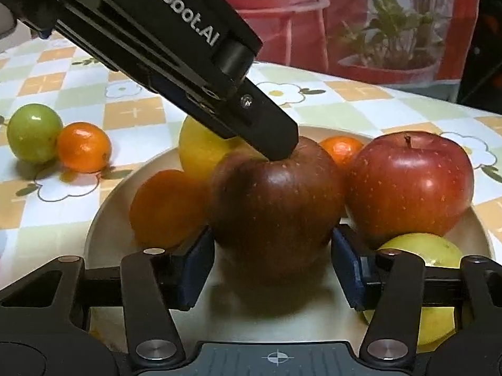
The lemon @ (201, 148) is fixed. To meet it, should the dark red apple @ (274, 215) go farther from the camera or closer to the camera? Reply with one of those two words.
farther

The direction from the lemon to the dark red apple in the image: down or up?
down

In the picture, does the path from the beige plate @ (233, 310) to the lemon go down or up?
up

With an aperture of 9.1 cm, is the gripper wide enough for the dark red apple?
yes

